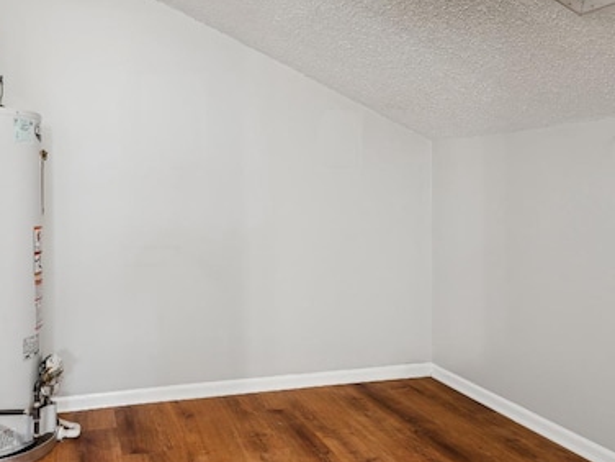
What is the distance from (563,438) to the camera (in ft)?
7.70

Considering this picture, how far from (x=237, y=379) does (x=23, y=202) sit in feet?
4.51

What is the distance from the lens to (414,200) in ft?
10.1

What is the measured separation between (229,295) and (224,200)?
1.54ft

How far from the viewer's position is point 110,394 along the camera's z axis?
8.07ft

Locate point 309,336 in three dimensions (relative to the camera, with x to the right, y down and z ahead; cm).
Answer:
(0, 54, 288)

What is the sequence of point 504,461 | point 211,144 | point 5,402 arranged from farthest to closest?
point 211,144 → point 504,461 → point 5,402

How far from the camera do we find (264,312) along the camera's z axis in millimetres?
2768

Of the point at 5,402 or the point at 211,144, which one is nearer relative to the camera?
the point at 5,402

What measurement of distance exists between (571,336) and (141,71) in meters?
2.11

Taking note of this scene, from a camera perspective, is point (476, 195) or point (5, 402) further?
point (476, 195)

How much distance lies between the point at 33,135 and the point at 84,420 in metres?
1.26

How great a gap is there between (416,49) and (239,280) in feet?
4.37

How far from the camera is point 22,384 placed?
1.91 m

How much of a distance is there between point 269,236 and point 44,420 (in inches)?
51.3

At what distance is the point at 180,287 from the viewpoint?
8.47 feet

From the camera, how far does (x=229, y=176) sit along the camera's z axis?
2650mm

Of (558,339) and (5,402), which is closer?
(5,402)

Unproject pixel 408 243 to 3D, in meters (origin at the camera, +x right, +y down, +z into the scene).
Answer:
(0.52, 0.06, 3.07)

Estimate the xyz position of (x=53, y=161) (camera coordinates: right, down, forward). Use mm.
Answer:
(-1141, -310, 2287)

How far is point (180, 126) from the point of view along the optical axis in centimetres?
253

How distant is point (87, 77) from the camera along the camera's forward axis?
2.33 meters

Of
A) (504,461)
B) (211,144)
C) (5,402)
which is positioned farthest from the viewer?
(211,144)
